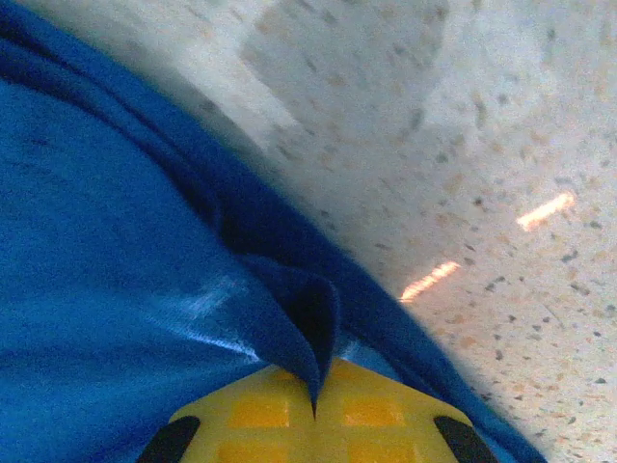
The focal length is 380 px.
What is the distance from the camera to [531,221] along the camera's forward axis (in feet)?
0.280

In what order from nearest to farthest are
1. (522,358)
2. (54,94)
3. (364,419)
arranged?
(364,419), (54,94), (522,358)

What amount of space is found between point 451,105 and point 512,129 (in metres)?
0.014

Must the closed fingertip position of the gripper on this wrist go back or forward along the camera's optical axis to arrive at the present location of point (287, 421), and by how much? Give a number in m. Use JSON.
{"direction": "back", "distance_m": 0.031}

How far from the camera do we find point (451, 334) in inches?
4.04

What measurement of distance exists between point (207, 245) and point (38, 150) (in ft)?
0.147

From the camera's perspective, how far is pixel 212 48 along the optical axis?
7.6 centimetres

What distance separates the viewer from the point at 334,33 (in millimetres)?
72

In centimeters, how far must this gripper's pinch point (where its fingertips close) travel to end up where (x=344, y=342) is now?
1.5

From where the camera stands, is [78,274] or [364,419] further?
[78,274]

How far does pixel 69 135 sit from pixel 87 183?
0.011 meters

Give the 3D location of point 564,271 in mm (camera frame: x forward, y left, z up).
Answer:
(90, -61, -9)

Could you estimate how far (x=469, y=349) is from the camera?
10.5cm

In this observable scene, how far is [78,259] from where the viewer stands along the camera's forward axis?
0.328 ft

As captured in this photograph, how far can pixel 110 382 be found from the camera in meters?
0.117

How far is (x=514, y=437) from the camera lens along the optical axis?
4.64 inches

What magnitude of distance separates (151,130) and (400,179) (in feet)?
0.187

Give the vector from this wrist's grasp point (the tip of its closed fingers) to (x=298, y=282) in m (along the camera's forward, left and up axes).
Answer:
(0.002, 0.004, 0.023)

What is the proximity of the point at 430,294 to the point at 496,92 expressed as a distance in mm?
50

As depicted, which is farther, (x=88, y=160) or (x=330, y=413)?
(x=88, y=160)

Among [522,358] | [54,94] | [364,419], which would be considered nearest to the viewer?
[364,419]

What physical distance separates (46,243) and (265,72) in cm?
7.3

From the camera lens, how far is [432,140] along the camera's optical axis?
8.0cm

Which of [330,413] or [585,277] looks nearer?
[330,413]

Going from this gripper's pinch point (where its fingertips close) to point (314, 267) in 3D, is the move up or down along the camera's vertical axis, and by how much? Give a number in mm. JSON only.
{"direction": "up", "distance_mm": 26}

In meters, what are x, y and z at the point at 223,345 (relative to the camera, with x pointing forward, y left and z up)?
(0.106, 0.024, -0.031)

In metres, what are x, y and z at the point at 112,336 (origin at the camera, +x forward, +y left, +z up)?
(0.110, 0.058, -0.030)
